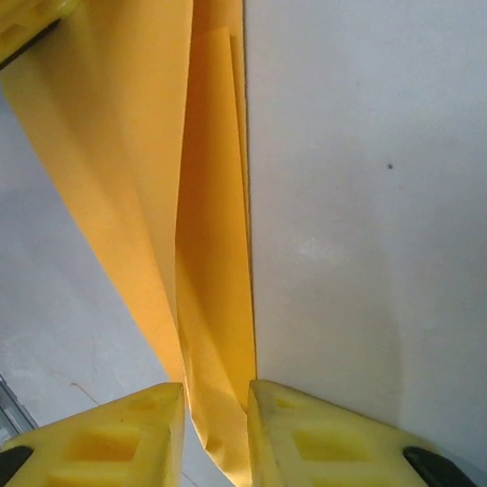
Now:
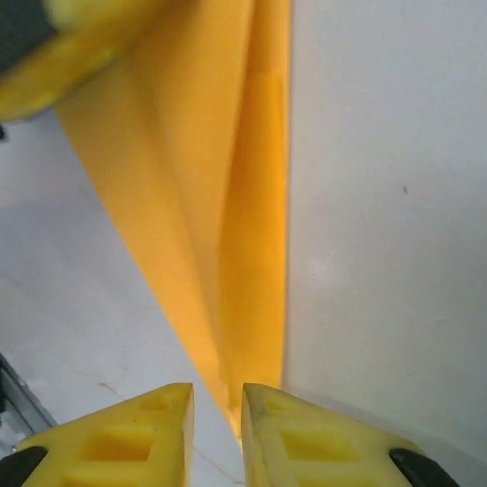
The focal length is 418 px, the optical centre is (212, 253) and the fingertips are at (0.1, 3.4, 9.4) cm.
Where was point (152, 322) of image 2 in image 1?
[117, 319]
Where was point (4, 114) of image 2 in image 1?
out of view
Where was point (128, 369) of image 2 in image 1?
[98, 369]
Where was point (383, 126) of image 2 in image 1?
[363, 84]
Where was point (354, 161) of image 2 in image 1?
[328, 129]
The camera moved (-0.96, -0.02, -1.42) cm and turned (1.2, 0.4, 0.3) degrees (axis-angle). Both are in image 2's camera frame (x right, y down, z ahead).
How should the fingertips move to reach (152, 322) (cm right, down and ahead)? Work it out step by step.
Match in image 1: (117, 319)
Lens distortion: small
Without the rotation = (117, 319) rotated by (-1.2, -0.4, -0.3) degrees = (114, 329)
Parallax in x = 114 - 152 = -38 px
Pixels from centre = 114 - 212 = -98 px
Depth = (focal length * move right - pixels from centre * move ahead) / parallax = (418 * (-0.96) - (-98) * (-1.42)) / (-38) = (-401.28 - 139.16) / (-38) = -540.44 / (-38) = 14.2 cm
Right of the camera = (x - centre x) * depth / focal length = (152 - 212) * 14.2 / 418 = -2.0 cm
Down from the camera = (y - centre y) * depth / focal length = (322 - 253) * 14.2 / 418 = 2.3 cm
From the fingertips = (right, down, depth) - fingertips = (-2.0, 2.3, 14.2) - (0.1, 3.4, 9.4) = (-2.1, -1.1, 4.8) cm
Would closing now pinch that exact spot? no
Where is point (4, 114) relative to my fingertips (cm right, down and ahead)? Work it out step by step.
Match in image 1: out of view, so can't triangulate
Depth by eye: about 9.1 cm
Right of the camera = (x - centre x) * depth / focal length = (4 - 212) * 9.1 / 418 = -4.5 cm
Down from the camera = (y - centre y) * depth / focal length = (114 - 253) * 9.1 / 418 = -3.0 cm
From the fingertips = (right, down, depth) - fingertips = (-4.5, -3.0, 9.1) - (0.1, 3.4, 9.4) = (-4.6, -6.4, -0.3) cm
Would closing now pinch that exact spot? no
